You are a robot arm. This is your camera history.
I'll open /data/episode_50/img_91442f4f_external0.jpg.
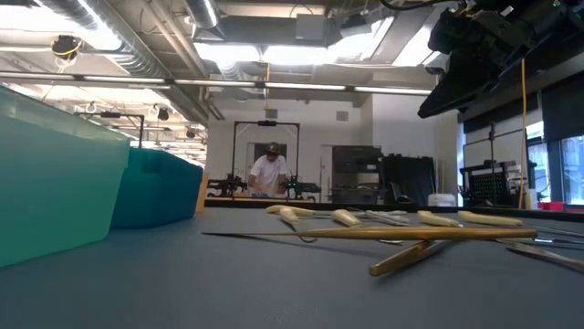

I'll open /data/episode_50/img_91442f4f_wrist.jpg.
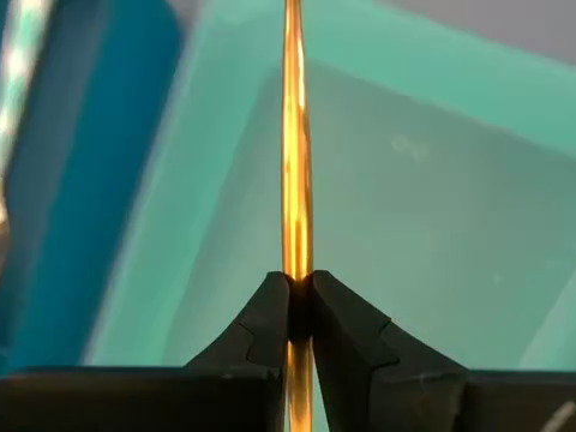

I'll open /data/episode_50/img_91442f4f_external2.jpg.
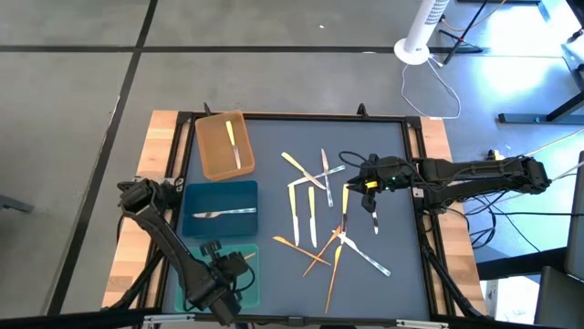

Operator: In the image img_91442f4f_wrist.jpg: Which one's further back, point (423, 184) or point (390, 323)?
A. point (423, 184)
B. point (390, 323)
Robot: A
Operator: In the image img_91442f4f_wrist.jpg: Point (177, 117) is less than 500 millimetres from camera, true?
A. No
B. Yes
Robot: B
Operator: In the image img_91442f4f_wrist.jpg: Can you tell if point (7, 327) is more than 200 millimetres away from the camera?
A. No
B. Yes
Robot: B
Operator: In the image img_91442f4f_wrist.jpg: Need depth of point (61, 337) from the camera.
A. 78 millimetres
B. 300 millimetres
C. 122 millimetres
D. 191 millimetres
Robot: D
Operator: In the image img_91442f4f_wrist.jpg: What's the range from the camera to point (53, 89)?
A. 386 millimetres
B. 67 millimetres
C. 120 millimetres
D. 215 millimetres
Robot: D
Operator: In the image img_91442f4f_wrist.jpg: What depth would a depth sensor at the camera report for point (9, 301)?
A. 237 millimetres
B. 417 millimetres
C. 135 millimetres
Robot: A
